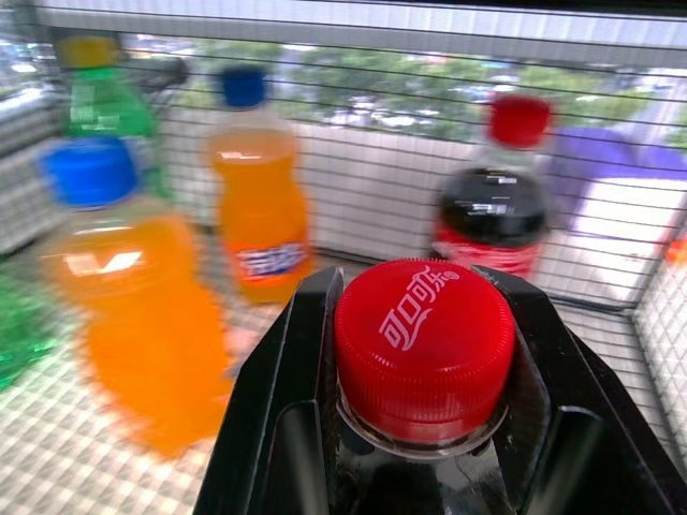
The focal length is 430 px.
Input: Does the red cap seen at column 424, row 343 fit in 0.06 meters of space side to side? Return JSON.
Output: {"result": true}
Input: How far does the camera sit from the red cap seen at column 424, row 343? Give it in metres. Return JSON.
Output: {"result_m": 0.066}
